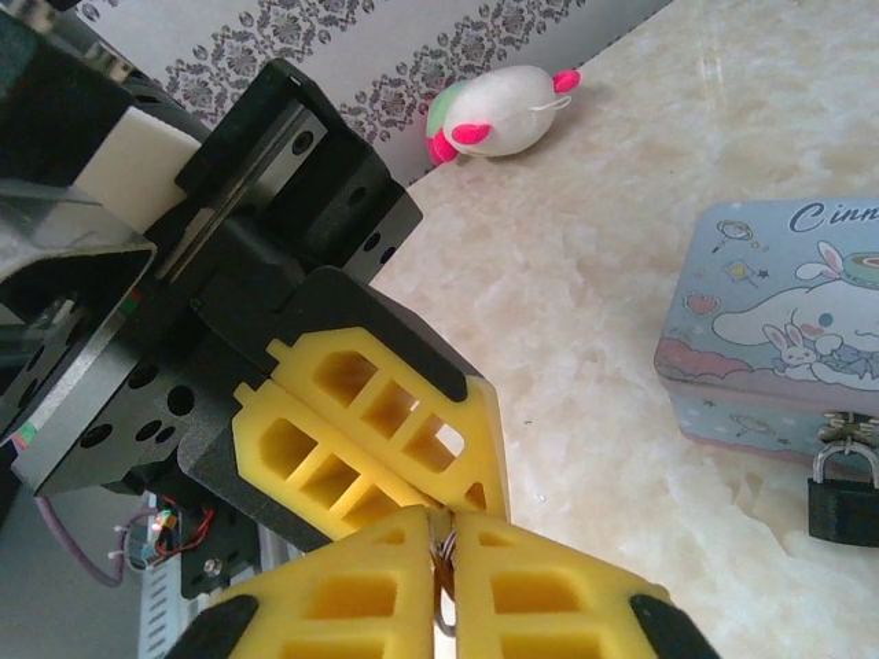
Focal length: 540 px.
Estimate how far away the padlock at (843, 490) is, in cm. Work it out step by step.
Real size ≈ 4.9 cm
Endpoints: (843, 441), (843, 542)
Size in pixels = 542 - 441 = 101 px
Distance = focal length * real size / size in pixels = 540 * 4.9 / 101 = 26.2 cm
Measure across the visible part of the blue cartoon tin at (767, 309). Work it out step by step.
Real size ≈ 14.2 cm
Endpoints: (767, 202), (767, 453)
Size in pixels = 453 - 202 = 251 px
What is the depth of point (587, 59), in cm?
72.0
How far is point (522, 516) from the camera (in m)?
0.343
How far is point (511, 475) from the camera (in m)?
0.364
